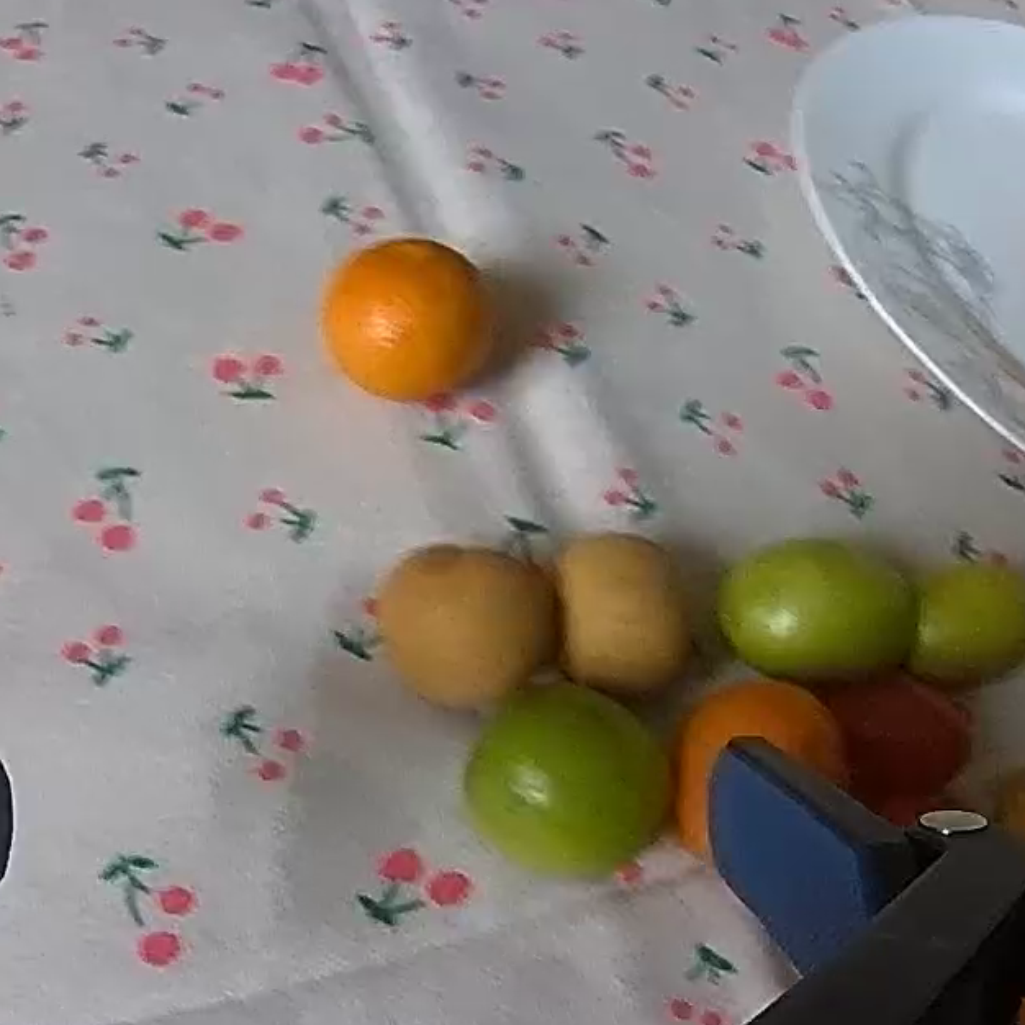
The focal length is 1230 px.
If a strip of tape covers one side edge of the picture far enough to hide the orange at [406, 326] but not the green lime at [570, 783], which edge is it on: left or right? left
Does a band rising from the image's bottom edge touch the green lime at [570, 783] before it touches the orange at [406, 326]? yes
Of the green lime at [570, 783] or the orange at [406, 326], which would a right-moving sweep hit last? the green lime
